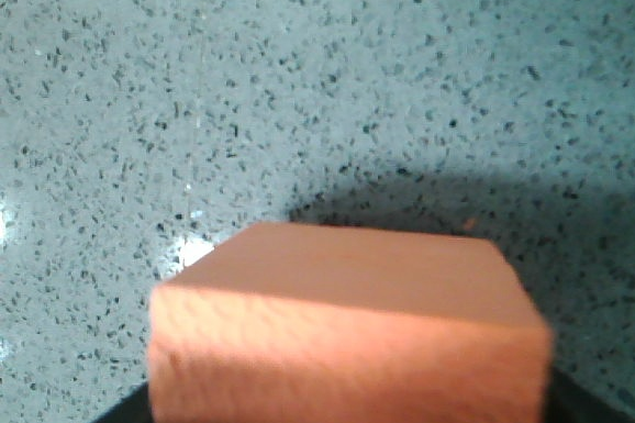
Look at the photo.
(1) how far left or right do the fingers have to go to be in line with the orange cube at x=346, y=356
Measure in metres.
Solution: 0.003 metres to the left.
